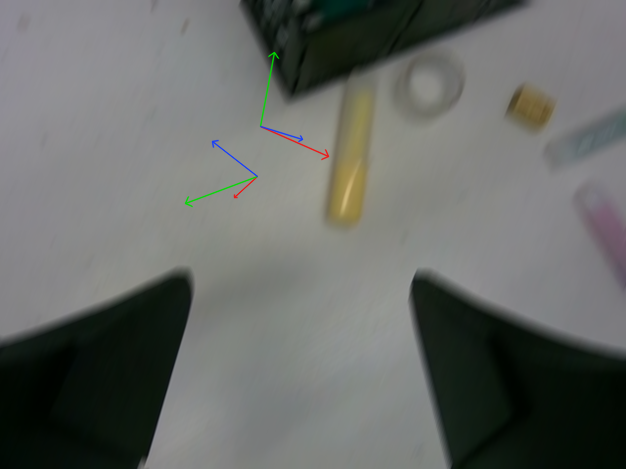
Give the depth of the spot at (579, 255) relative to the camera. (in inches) 12.9
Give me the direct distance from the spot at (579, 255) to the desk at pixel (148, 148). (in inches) 14.2
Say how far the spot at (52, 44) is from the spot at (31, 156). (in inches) 3.2
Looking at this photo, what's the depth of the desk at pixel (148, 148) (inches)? 10.7
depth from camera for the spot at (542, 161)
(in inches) 12.8
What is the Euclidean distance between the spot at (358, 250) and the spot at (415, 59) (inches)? 6.1
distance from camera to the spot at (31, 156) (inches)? 10.2
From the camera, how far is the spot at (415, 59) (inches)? 11.5
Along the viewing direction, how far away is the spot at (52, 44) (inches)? 10.4
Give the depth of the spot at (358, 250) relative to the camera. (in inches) 11.6
